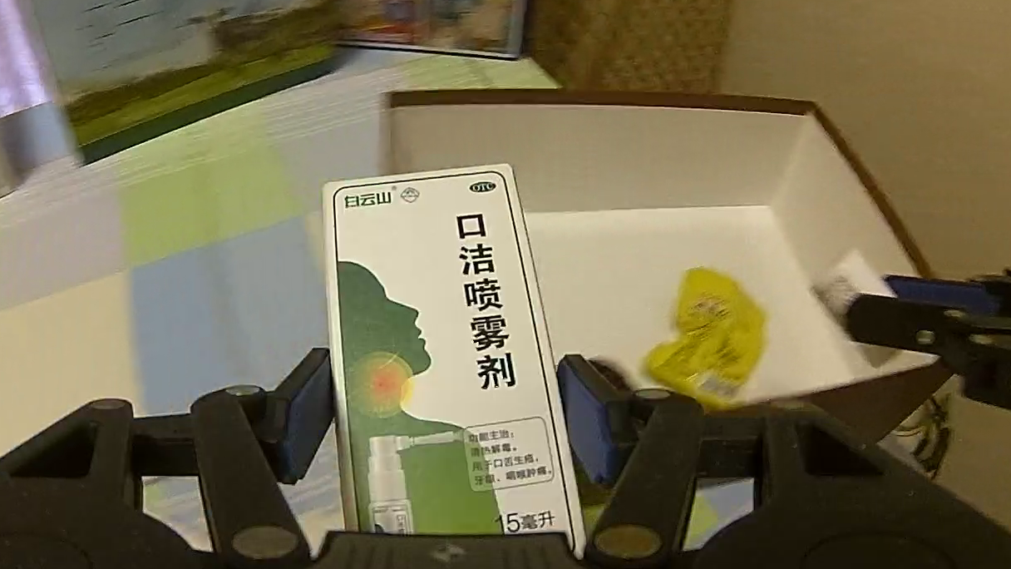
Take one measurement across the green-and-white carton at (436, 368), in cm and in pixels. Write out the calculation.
True size ≈ 5.1 cm
Edge pixels: (336, 380), (551, 356)
Apparent size = √((551 − 336)² + (380 − 356)²) = 216 px
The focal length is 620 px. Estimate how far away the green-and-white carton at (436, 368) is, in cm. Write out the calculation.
Depth = focal length × true size / apparent size = 620 × 5.1 / 216 = 14.6 cm
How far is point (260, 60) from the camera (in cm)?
55.7
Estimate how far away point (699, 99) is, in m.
0.428
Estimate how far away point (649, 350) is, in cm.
39.2
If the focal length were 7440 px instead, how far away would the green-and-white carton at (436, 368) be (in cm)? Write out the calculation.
Depth = focal length × true size / apparent size = 7440 × 5.1 / 216 = 175.7 cm
